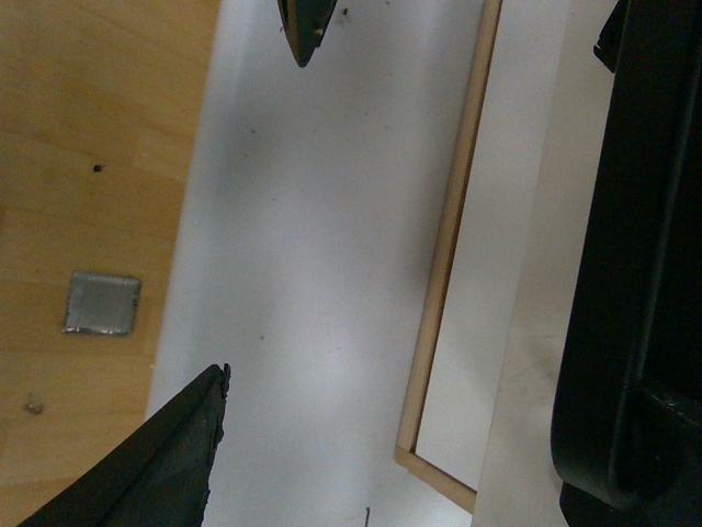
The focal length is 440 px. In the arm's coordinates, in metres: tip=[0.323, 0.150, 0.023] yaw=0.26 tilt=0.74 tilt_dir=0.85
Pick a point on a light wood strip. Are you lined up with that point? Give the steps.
Light wood strip: pixel (444, 275)
Where the gripper would land if lowered straight down: (187, 278)
Offset right in the picture ~ 0.171 m
Offset up in the picture ~ -0.010 m
Picture right, in the arm's axes = (cos(yaw), sin(yaw)) = (cos(0.26), sin(0.26)) = (0.966, 0.257)
Picture up, in the arm's axes = (-sin(yaw), cos(yaw)) = (-0.257, 0.966)
Move = offset right * picture right + offset up * picture up = 0.171 * (0.966, 0.257) + (-0.010) * (-0.257, 0.966) = (0.168, 0.034) m
Target = tip + move = (0.323, 0.150) + (0.168, 0.034) = (0.491, 0.184) m
Length of the move = sqrt(0.168**2 + 0.034**2) = 0.171 m
Lined up (within 0.02 m)? 0.171 >= 0.02, so no
